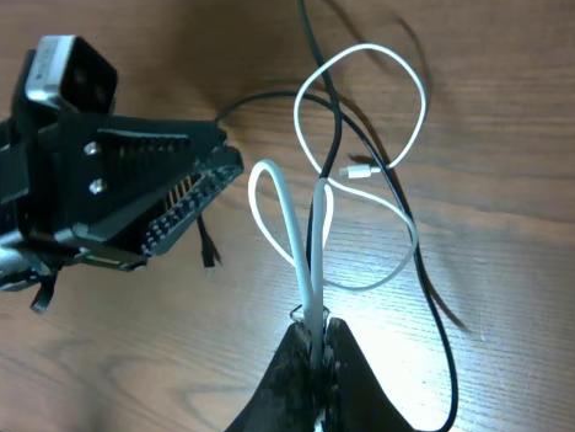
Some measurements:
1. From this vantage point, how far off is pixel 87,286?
476 mm.
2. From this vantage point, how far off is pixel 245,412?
60 mm.
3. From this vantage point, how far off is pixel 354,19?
299 mm.
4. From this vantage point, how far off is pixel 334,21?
305 mm.
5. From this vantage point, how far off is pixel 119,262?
236 mm.
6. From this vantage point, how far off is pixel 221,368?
416 mm.
